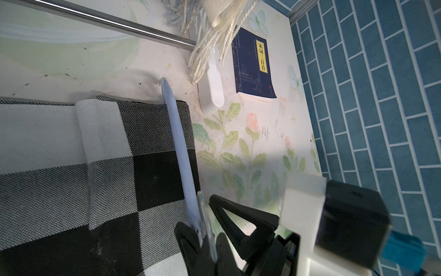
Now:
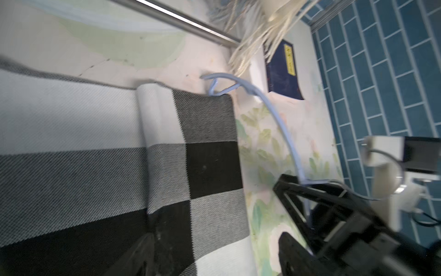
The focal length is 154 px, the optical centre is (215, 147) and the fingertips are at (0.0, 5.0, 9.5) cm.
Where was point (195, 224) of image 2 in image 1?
[145, 235]
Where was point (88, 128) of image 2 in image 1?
[21, 150]
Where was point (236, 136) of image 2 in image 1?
[193, 143]
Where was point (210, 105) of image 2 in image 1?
[162, 114]
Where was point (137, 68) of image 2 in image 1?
[81, 81]
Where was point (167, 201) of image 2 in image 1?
[111, 216]
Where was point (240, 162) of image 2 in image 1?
[198, 169]
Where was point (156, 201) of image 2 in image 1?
[97, 217]
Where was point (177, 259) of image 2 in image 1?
[121, 271]
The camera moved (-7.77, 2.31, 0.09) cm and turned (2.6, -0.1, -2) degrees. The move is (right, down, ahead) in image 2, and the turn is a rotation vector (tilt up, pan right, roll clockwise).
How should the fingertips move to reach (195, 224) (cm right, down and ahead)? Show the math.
In image 1: (145, 235)
Lens distortion: small
With the camera's turn undone = (145, 235) rotated by (-2.6, 0.1, 2) degrees = (140, 242)
Disparity in x = 140 - 195 = -55 px
Pixels from centre = 140 - 215 = -75 px
Depth = (focal length · move right - pixels from centre · move ahead) / disparity = (154 · (-7.77) - (-75) · 0.09) / (-55) = (-1196.58 - (-6.75)) / (-55) = -1189.83 / (-55) = 21.6 cm
Right of the camera ≈ -2.8 cm
Down from the camera ≈ 10.0 cm
Offset = (right, down, depth) - fingertips = (-2.8, 10.0, 21.6) - (0.0, 5.0, 9.5) = (-2.8, 5.0, 12.1) cm
Would closing now pinch that exact spot? no
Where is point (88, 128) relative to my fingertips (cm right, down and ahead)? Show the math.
In image 1: (21, 150)
Lens distortion: small
With the camera's turn undone = (21, 150) rotated by (-2.6, 0.1, 2) degrees = (21, 150)
Disparity in x = 21 - 88 = -67 px
Pixels from centre = 21 - 215 = -194 px
Depth = (focal length · move right - pixels from centre · move ahead) / disparity = (154 · (-7.77) - (-194) · 0.09) / (-67) = (-1196.58 - (-17.46)) / (-67) = -1179.12 / (-67) = 17.6 cm
Right of the camera = (x - centre x) · depth / focal length = (88 - 215) · 17.6 / 154 = -14.5 cm
Down from the camera = (y - centre y) · depth / focal length = (128 - 147) · 17.6 / 154 = -2.2 cm
Offset = (right, down, depth) - fingertips = (-14.5, -2.2, 17.6) - (0.0, 5.0, 9.5) = (-14.5, -7.2, 8.1) cm
Would closing now pinch that exact spot? no
